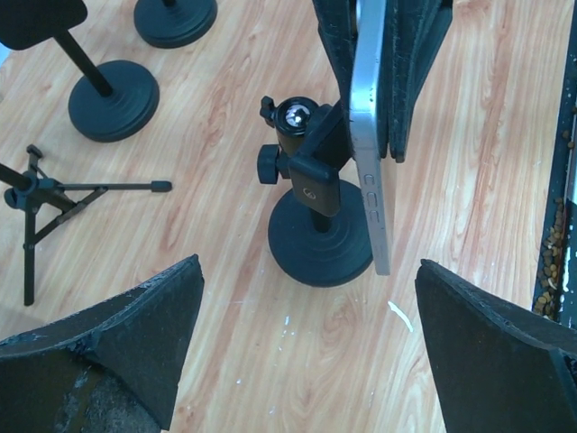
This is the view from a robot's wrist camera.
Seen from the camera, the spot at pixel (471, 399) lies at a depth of 9.6 cm.
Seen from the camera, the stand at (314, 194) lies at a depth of 18.6 cm.
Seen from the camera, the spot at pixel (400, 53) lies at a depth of 14.0 cm.
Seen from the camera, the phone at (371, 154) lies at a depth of 12.3 cm.
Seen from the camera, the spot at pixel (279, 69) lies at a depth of 47.7 cm.
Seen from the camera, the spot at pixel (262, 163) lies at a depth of 26.4 cm.
